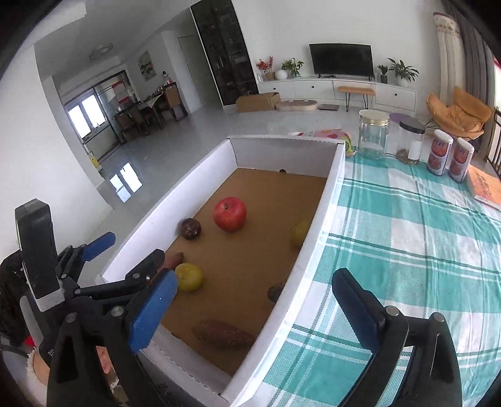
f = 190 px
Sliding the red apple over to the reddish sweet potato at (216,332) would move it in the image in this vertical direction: down.
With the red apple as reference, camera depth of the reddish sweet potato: closer.
